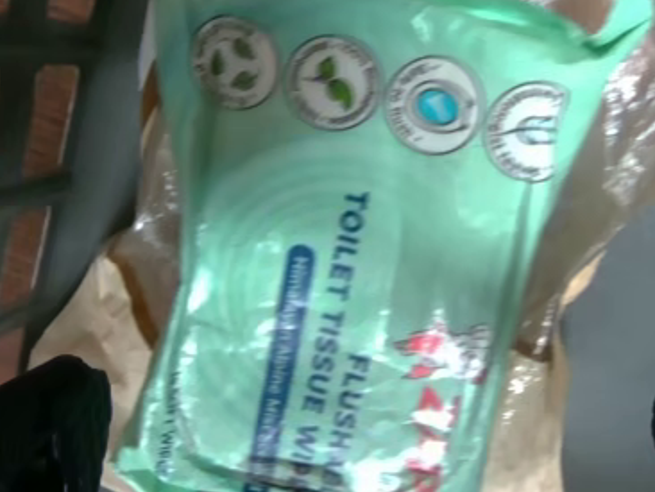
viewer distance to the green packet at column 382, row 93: 86 mm
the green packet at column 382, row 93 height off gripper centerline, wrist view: up: 47 mm
